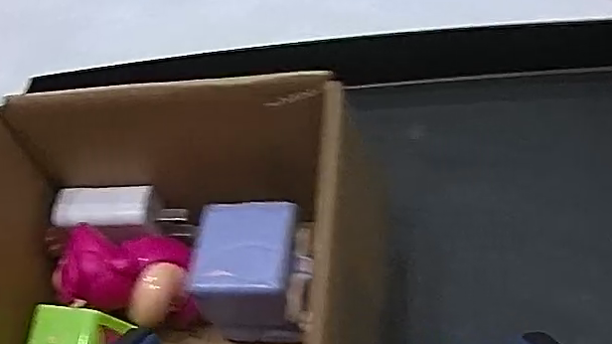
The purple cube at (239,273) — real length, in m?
Approximately 0.056 m

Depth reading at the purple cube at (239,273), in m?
Approximately 0.272 m

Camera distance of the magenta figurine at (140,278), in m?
Approximately 0.286 m

